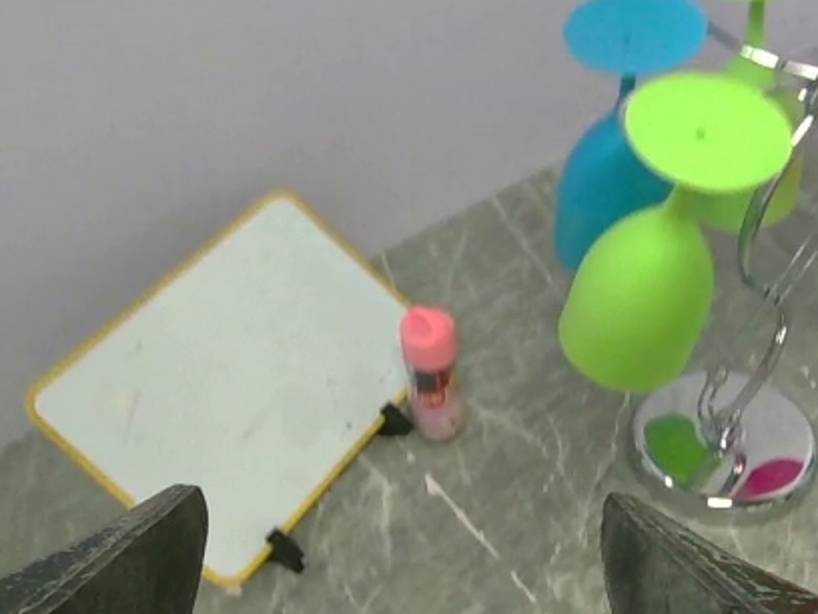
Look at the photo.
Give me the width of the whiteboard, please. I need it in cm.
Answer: ~20.9 centimetres
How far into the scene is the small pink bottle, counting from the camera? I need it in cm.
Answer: ~58.5 centimetres
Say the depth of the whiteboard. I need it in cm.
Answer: ~63.6 centimetres
